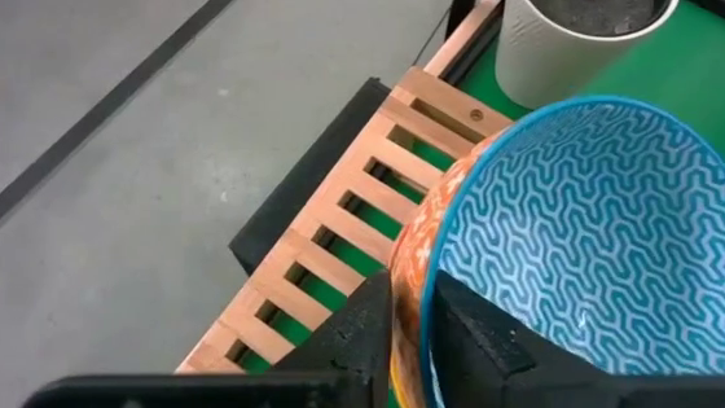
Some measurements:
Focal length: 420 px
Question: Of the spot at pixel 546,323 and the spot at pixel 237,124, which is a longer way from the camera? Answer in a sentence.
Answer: Seen from the camera, of the spot at pixel 546,323 and the spot at pixel 237,124 the further one is the spot at pixel 237,124.

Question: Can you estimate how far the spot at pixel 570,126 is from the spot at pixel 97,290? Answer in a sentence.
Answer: The spot at pixel 97,290 and the spot at pixel 570,126 are 137.0 cm apart.

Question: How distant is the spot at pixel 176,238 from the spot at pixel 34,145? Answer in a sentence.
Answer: The real-world distance between the spot at pixel 34,145 and the spot at pixel 176,238 is approximately 57.4 cm.

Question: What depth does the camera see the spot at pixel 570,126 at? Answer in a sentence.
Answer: The spot at pixel 570,126 has a depth from the camera of 13.1 cm.

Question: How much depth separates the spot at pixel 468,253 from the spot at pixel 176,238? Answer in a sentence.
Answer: Subtracting the depth of the spot at pixel 468,253 from that of the spot at pixel 176,238 gives 109.7 cm.

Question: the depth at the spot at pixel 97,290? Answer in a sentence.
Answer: The range from the camera to the spot at pixel 97,290 is 119.5 cm.

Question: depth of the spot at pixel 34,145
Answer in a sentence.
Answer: From the lens, the spot at pixel 34,145 is about 133.3 cm away.

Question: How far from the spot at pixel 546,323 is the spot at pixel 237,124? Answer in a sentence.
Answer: Measured point to point, the spot at pixel 237,124 and the spot at pixel 546,323 are 131.6 cm apart.

